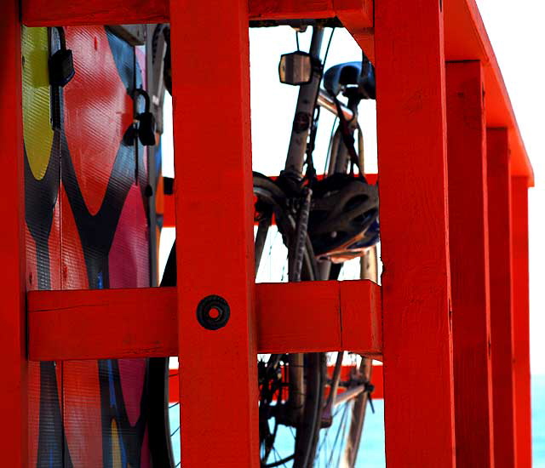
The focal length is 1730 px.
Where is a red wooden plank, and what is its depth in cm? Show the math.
Position in the image: (157, 316)
Endpoints: (30, 327), (380, 316)
Size in the image = sqrt((380 - 30)^2 + (327 - 316)^2) = 350 px
Real size: about 44.8 cm
Distance from the camera = focal length * real size / size in the image = 1730 * 44.8 / 350 = 221.4 cm
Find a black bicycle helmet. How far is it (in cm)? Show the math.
Position in the image: (343, 217)
Endpoints: (336, 262), (349, 174)
Size in the image = sqrt((349 - 336)^2 + (262 - 174)^2) = 89 px
Real size: about 18.3 cm
Distance from the camera = focal length * real size / size in the image = 1730 * 18.3 / 89 = 355.7 cm
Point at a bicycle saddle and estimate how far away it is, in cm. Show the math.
Position in the image: (352, 78)
Endpoints: (324, 77), (374, 78)
Size in the image = sqrt((374 - 324)^2 + (78 - 77)^2) = 50 px
Real size: about 11.0 cm
Distance from the camera = focal length * real size / size in the image = 1730 * 11.0 / 50 = 380.6 cm
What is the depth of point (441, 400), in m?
2.212
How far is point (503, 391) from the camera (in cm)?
314.8
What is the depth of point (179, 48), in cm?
220.1
